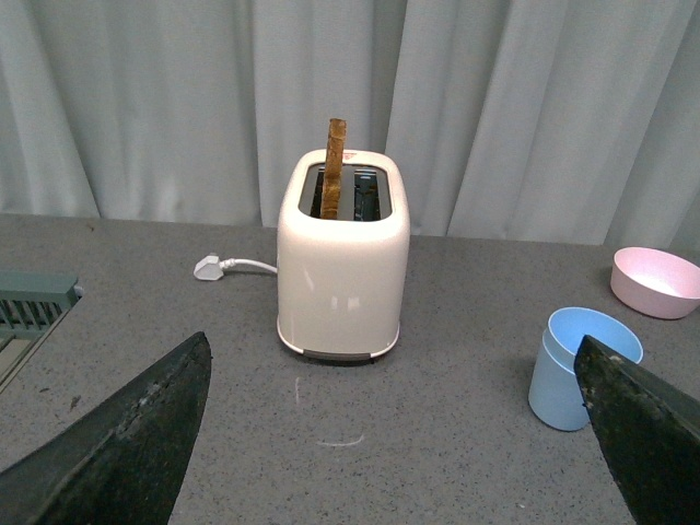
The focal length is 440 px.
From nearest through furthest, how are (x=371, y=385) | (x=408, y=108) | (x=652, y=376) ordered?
1. (x=652, y=376)
2. (x=371, y=385)
3. (x=408, y=108)

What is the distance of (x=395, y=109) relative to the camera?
1.987 feet

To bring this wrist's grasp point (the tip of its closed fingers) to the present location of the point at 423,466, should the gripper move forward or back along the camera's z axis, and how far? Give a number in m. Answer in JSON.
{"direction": "forward", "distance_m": 0.275}

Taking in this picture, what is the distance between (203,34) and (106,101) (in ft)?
0.600

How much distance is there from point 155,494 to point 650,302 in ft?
2.096

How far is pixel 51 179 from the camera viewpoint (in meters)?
0.676

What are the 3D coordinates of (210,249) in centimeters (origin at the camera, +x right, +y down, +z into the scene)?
(-20.8, -2.8, 65.4)

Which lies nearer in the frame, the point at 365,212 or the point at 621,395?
the point at 621,395

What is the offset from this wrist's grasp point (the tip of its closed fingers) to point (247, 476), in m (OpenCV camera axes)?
(-0.093, 0.151, 0.259)

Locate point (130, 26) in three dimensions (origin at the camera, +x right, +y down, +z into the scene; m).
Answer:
(-0.288, -0.319, 0.569)

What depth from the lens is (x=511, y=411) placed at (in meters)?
0.430

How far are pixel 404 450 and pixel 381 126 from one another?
0.453 meters

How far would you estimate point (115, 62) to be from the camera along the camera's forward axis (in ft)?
1.948

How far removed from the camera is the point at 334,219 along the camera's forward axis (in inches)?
15.94

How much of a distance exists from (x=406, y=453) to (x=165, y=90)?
560 millimetres

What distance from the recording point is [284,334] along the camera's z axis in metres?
0.462

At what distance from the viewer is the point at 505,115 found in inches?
23.46

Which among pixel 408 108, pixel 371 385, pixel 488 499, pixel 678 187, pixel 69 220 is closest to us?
pixel 488 499

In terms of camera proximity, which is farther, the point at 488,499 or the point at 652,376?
the point at 488,499

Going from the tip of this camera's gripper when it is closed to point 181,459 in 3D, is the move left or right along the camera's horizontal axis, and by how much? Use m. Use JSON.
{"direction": "left", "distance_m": 0.042}

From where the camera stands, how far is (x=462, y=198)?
0.671m

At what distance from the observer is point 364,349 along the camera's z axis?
0.452 m

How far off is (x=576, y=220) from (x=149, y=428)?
0.742 metres

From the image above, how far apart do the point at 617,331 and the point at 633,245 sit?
41.5cm

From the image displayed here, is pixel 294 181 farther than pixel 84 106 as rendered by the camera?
No

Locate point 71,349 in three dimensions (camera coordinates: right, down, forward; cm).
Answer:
(-30.2, 8.8, 47.1)

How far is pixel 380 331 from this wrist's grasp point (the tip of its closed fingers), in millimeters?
348
